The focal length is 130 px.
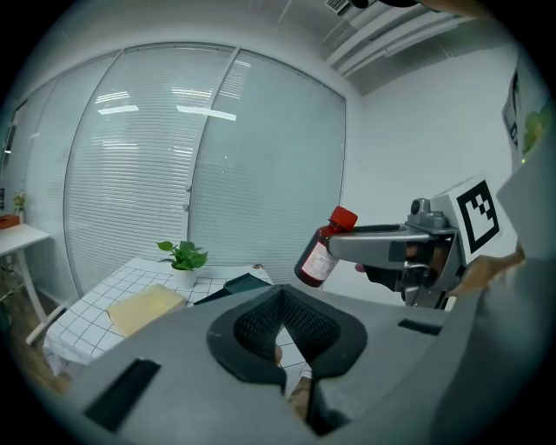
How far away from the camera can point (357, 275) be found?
0.845 metres

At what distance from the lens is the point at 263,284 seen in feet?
1.644

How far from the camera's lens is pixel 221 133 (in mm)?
658

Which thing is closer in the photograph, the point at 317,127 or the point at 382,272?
the point at 382,272

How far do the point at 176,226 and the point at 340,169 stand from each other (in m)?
1.281

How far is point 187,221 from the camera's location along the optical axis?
641 mm

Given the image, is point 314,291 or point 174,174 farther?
point 174,174

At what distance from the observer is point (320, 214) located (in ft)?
3.288

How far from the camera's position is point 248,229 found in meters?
0.802

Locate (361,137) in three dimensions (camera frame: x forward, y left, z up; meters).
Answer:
(0.914, -0.718, 0.737)

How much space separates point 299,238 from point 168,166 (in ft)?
3.160

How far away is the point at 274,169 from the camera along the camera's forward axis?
2.664 feet

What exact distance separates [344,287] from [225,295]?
2.978 ft

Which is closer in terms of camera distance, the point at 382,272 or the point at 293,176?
the point at 382,272

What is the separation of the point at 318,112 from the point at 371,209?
2.924ft

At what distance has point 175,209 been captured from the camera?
2.037 feet

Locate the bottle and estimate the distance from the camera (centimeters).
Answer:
(319,253), 14.8 centimeters

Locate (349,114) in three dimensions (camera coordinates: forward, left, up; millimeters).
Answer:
(968, -684, 1050)
